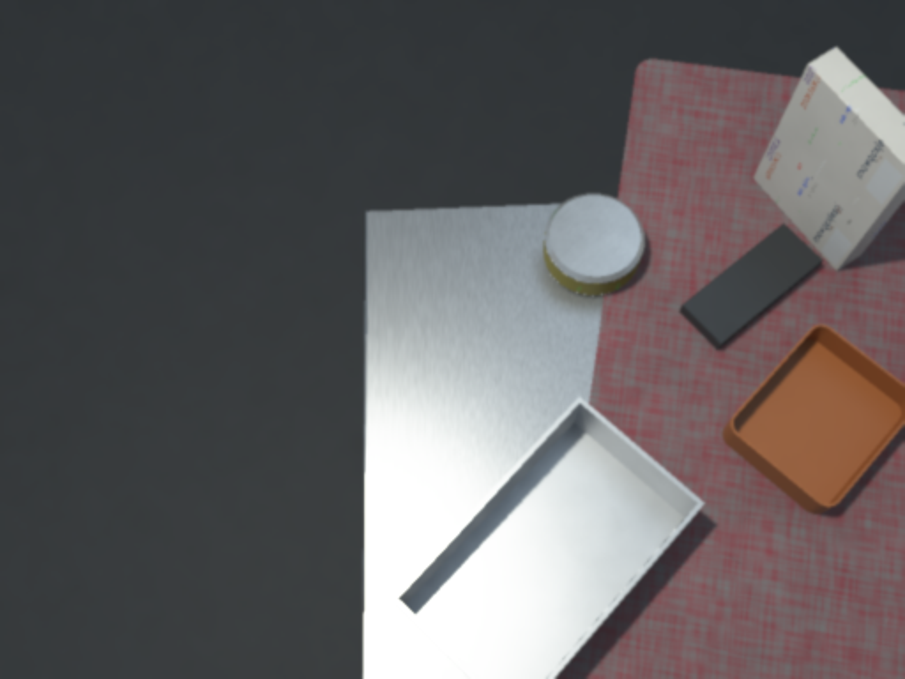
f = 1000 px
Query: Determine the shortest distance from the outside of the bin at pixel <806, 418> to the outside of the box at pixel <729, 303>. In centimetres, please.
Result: 4
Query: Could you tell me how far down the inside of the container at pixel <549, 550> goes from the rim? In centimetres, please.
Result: 6
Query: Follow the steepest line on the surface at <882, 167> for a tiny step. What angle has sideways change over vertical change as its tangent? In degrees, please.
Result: 0
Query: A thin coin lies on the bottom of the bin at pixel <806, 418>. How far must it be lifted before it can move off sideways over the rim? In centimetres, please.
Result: 3
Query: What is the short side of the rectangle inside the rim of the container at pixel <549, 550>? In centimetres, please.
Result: 12
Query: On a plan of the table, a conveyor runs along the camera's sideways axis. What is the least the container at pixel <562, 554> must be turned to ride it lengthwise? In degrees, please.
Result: 47
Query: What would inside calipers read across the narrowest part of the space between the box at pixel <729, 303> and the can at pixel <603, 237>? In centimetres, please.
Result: 5
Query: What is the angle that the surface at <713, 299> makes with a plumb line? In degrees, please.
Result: 90
